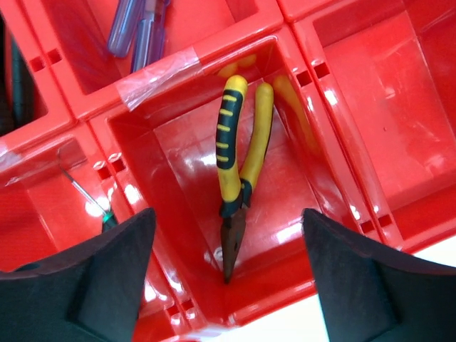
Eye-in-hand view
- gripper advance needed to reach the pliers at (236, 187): 1.6 inches
